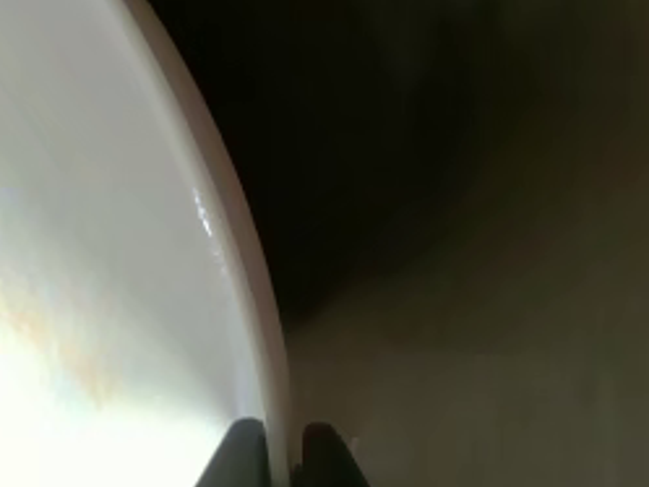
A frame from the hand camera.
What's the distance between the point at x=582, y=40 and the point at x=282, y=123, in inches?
About 1.5 inches
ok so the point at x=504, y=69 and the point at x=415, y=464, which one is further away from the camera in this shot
The point at x=415, y=464
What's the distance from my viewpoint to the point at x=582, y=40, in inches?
About 3.6 inches
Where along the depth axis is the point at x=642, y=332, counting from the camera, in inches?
About 4.1 inches
